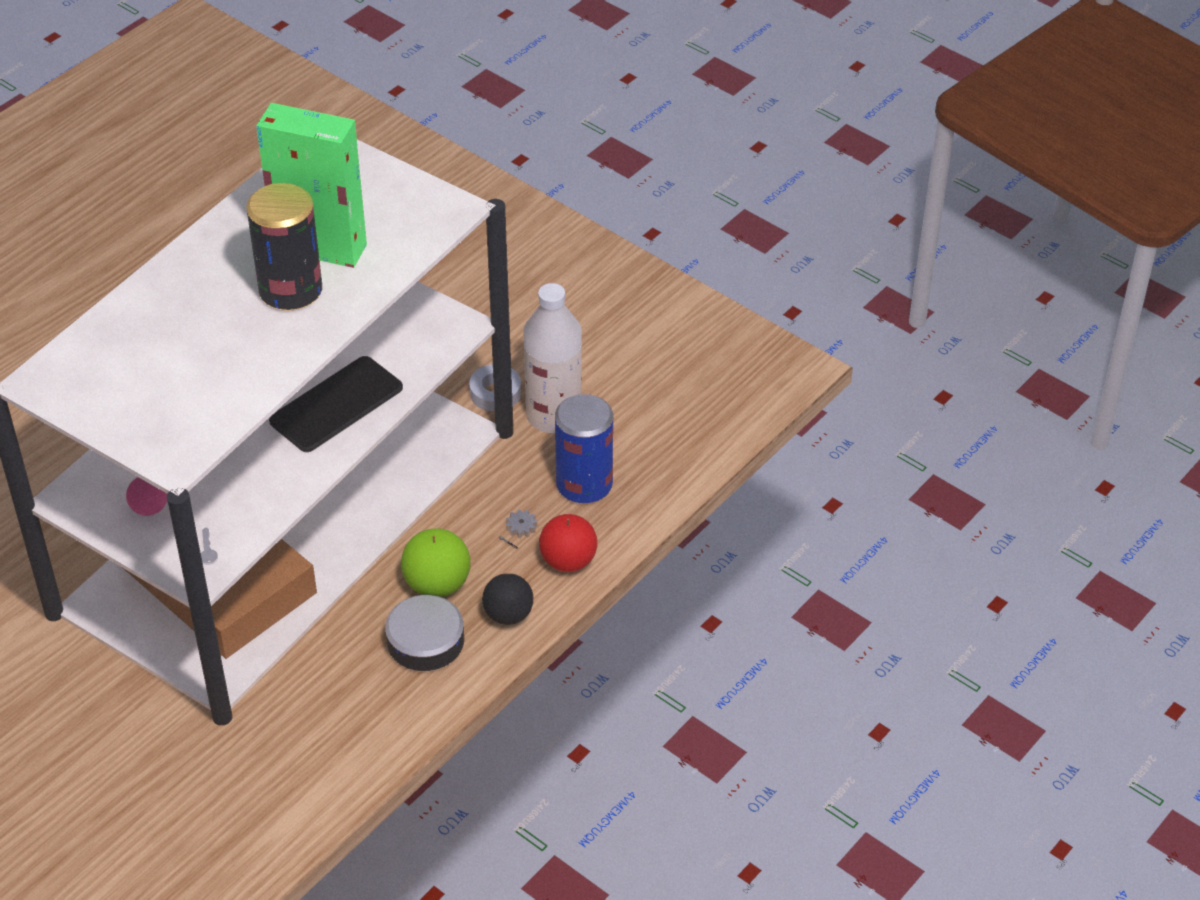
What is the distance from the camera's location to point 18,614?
100.34 inches

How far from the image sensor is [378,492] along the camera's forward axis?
2.663m

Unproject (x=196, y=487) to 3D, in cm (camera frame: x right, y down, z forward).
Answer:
(-42.7, 4.0, 243.2)

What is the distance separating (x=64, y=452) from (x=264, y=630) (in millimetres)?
379

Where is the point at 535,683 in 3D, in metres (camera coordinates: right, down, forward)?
(-0.093, 0.337, 3.319)

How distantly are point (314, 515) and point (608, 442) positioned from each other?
0.350 metres

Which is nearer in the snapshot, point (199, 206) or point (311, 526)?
point (311, 526)

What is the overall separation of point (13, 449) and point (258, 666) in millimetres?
361

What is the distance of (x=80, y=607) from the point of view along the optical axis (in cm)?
254.7

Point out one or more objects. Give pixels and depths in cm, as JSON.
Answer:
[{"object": "key", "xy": [208, 551], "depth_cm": 236.9}, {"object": "gear", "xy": [521, 523], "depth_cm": 262.8}]

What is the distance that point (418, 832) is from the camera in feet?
10.328

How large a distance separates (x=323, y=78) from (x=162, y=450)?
1088 mm

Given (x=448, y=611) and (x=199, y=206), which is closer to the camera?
(x=448, y=611)

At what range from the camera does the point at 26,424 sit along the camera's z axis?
2.743m

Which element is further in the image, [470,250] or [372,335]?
[470,250]

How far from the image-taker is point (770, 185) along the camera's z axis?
159.65 inches

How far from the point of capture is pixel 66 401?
2274mm

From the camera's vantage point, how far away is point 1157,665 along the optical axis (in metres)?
3.344
